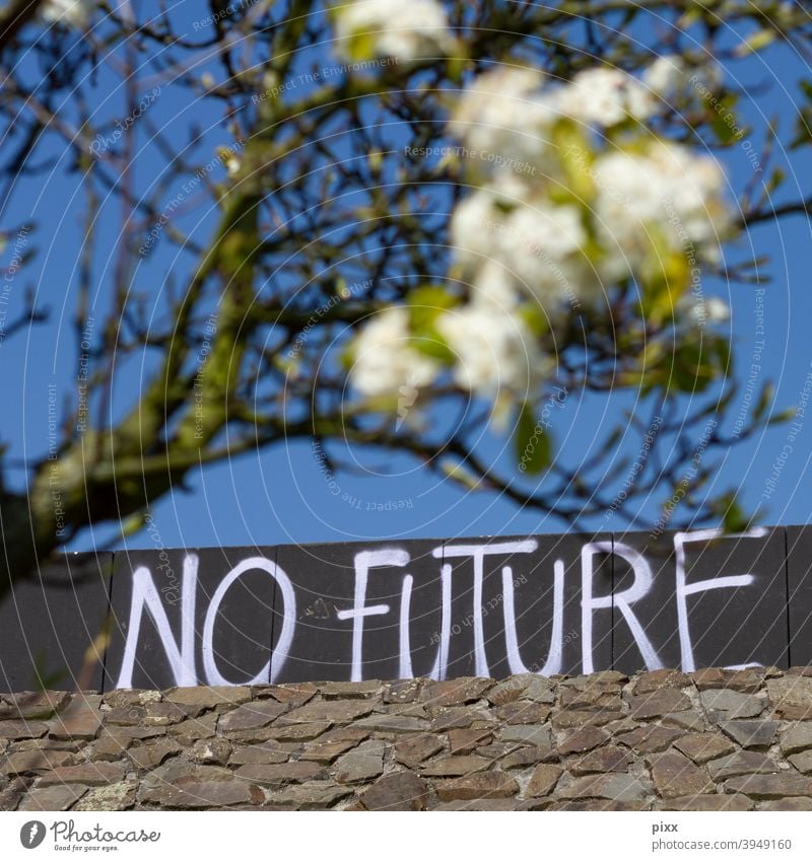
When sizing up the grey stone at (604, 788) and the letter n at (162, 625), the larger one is the letter n.
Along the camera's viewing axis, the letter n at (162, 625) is 16.1 ft out.
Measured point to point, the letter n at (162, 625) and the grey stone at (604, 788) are 3.9 ft apart.
